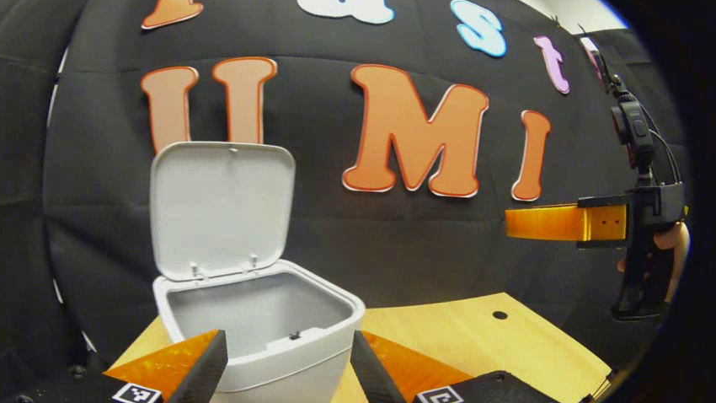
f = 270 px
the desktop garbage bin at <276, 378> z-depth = 20 centimeters
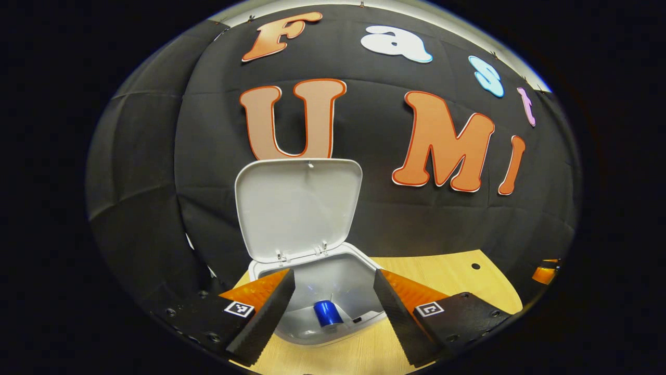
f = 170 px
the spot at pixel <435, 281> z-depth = 50 centimeters
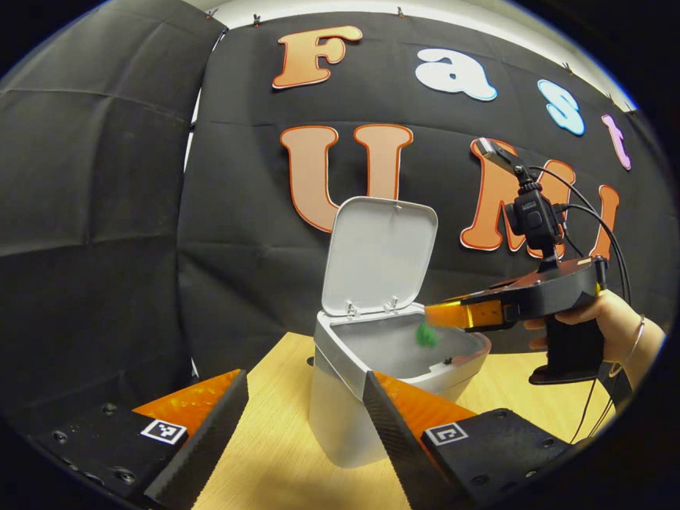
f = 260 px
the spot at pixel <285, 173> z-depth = 64 centimeters
